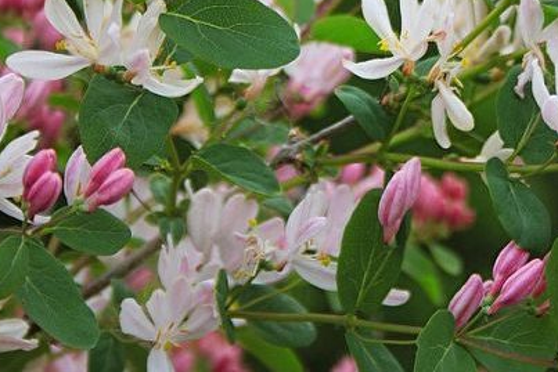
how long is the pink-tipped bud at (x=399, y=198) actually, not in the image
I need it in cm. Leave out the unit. 1.8
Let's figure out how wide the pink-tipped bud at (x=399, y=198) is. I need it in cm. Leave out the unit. 0.7
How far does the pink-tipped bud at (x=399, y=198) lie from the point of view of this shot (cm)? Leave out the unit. 44.5
